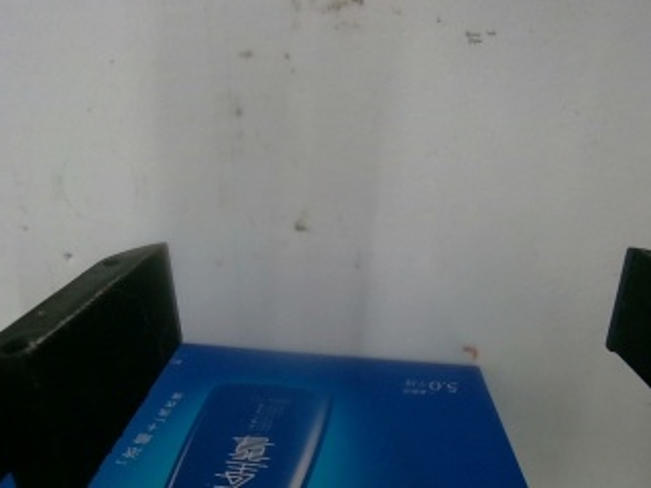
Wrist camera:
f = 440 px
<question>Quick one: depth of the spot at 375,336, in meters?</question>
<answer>approximately 0.285 meters</answer>
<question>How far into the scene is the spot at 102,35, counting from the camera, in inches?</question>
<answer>approximately 10.1 inches</answer>
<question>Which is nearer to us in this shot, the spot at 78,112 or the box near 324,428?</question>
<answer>the box near 324,428</answer>
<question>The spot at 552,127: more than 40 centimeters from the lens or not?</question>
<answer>nope</answer>
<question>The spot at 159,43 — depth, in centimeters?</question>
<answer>approximately 25.4 centimeters</answer>
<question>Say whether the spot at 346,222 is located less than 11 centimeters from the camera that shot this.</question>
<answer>nope</answer>
